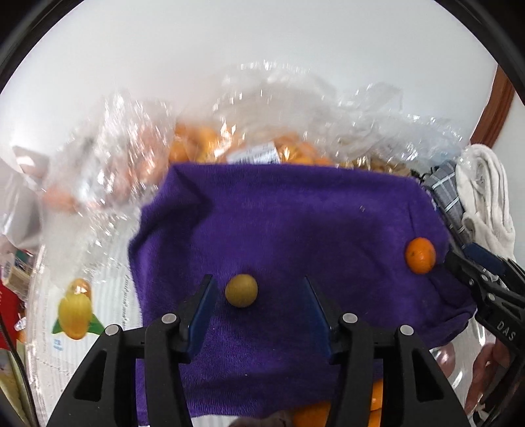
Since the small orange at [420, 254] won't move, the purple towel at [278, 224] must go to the right in the image to meet it.
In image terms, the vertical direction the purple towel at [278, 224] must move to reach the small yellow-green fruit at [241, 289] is down.
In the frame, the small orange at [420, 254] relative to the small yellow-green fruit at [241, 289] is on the right.
